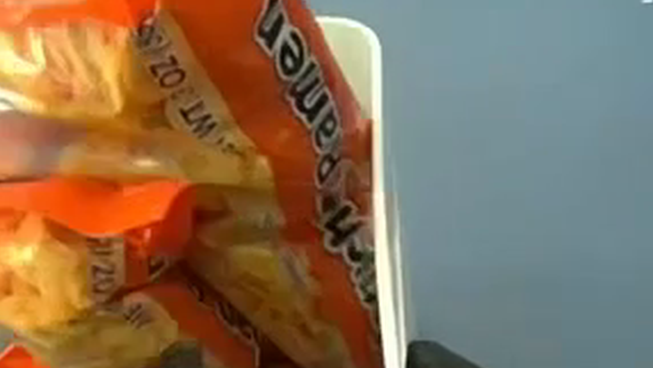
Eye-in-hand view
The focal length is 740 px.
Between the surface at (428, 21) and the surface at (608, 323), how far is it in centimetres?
17.2
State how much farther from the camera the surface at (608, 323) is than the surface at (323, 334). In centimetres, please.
3.4
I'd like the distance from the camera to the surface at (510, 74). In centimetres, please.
27.0
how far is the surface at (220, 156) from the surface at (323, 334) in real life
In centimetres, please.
4.3
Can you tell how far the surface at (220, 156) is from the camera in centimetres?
12.2
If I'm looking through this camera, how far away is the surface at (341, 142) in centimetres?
13.0
